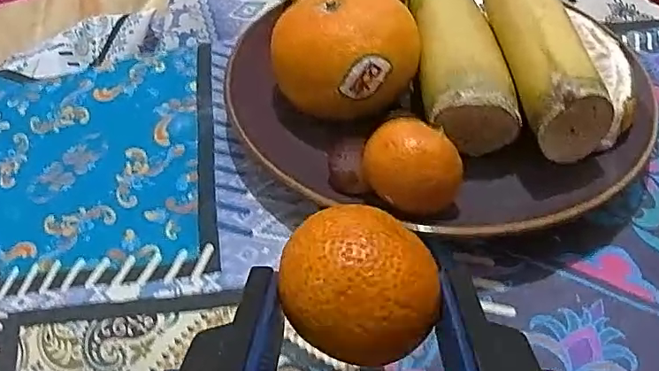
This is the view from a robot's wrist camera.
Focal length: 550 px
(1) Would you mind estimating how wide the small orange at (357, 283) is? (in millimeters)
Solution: 35
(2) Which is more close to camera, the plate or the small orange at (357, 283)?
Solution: small orange
